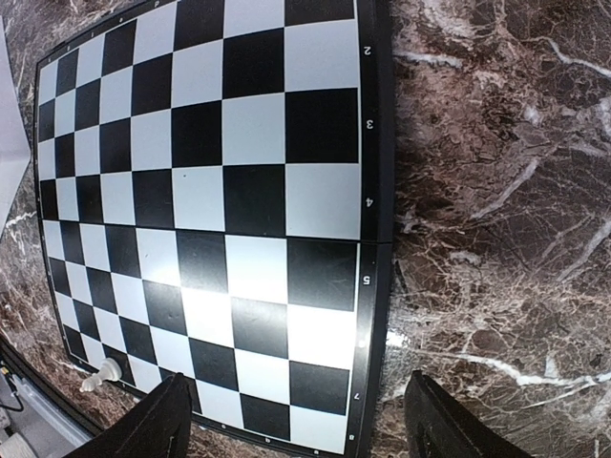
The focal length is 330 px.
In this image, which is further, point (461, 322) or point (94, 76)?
point (94, 76)

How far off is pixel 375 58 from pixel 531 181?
3.42 inches

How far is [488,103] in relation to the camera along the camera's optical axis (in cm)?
11.9

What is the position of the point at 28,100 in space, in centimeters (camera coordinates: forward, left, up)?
(23.1, 26.7, 12.8)

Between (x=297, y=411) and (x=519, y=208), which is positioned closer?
(x=519, y=208)

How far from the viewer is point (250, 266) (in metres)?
0.15

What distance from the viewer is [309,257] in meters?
0.14

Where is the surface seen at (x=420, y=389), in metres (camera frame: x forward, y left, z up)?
(0.088, -0.038, -0.049)

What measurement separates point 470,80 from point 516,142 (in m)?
0.03

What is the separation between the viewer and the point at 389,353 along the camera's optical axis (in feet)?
0.51

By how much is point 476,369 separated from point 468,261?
0.197ft

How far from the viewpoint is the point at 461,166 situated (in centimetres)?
12.9

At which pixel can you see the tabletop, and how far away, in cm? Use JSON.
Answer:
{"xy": [496, 191], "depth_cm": 12.5}

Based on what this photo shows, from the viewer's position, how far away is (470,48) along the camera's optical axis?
11.7 centimetres

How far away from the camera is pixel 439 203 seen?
135mm

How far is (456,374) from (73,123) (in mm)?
284

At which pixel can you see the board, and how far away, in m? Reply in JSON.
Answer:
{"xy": [229, 191], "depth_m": 0.150}

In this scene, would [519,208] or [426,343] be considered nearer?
[519,208]

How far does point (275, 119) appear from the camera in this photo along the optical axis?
0.14 metres
